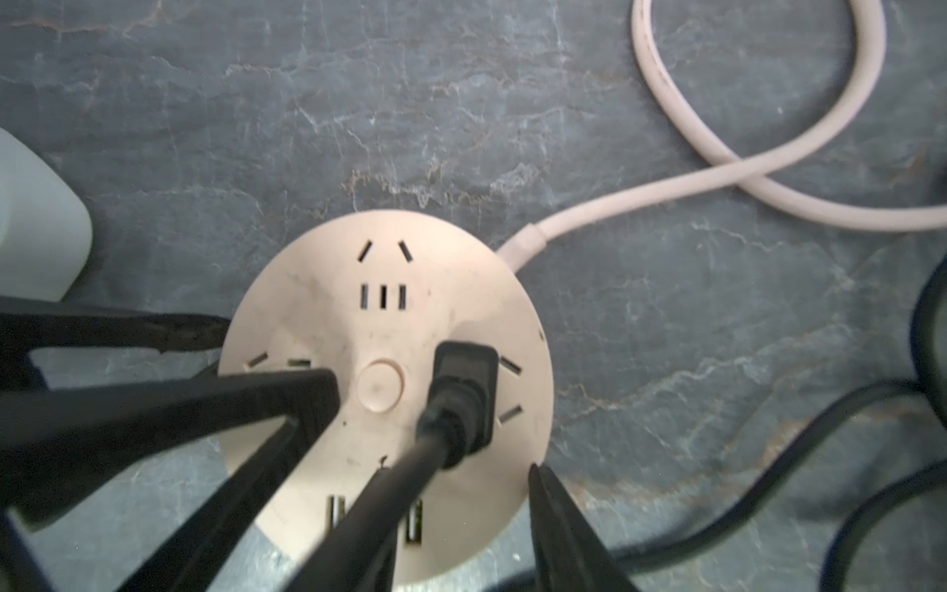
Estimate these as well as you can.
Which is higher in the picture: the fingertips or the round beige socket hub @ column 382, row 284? The round beige socket hub @ column 382, row 284 is higher in the picture.
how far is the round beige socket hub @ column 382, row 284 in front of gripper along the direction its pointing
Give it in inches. 1.4 in or so.
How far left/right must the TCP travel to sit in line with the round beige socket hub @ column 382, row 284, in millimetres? Estimate: 27 mm to the left.
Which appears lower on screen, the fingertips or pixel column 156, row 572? Pixel column 156, row 572 is lower in the camera image.
